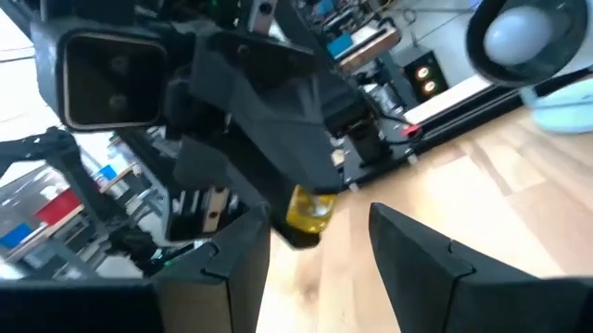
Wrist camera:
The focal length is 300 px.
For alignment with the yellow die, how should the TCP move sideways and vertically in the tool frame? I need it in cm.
0.5 centimetres left, 0.7 centimetres up.
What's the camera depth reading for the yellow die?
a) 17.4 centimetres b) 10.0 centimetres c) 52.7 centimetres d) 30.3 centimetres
b) 10.0 centimetres
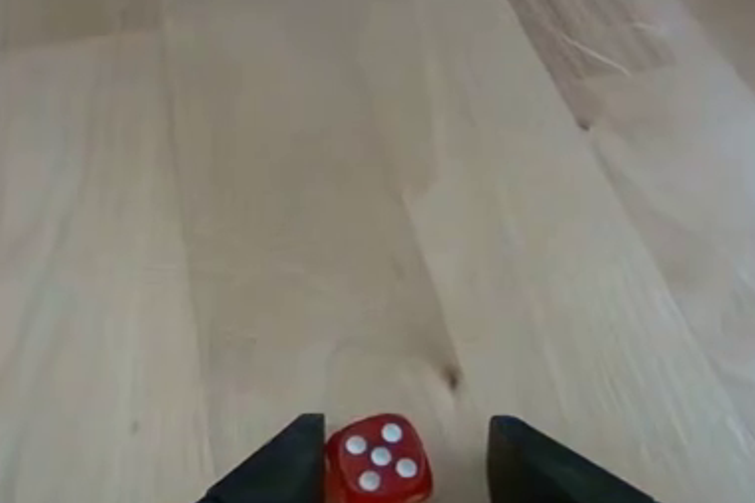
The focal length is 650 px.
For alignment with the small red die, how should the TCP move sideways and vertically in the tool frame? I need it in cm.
0.3 centimetres left, 0.7 centimetres down.
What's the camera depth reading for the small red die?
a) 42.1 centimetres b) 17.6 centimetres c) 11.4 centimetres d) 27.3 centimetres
c) 11.4 centimetres
